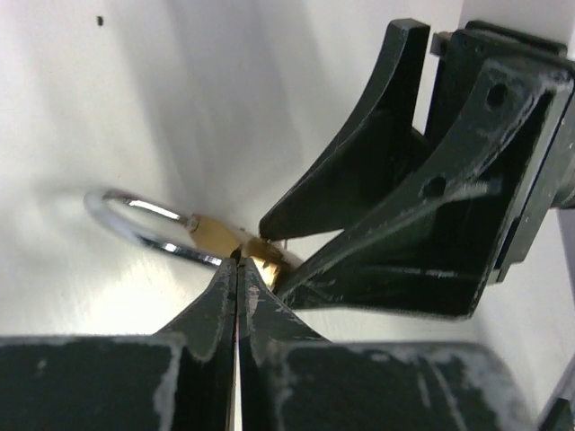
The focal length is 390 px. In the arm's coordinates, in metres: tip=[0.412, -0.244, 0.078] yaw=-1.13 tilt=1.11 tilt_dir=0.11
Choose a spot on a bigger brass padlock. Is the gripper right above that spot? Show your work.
Bigger brass padlock: pixel (216, 237)
Spot straight below the gripper: (168, 266)
Error right in the picture ≈ 0.019 m
Error up in the picture ≈ 0.014 m
Picture right, in the arm's axes = (cos(yaw), sin(yaw)) = (cos(-1.13), sin(-1.13)) = (0.427, -0.904)
Picture up, in the arm's axes = (-sin(yaw), cos(yaw)) = (0.904, 0.427)
Move = error right · picture right + error up · picture up = 0.019 · (0.427, -0.904) + 0.014 · (0.904, 0.427) = (0.021, -0.011) m
Target = tip + move = (0.412, -0.244) + (0.021, -0.011) = (0.433, -0.255) m
Length of the move = √(0.021² + (-0.011)²) = 0.024 m
Lined up (within 0.02 m)? 0.024 ≥ 0.02, so no
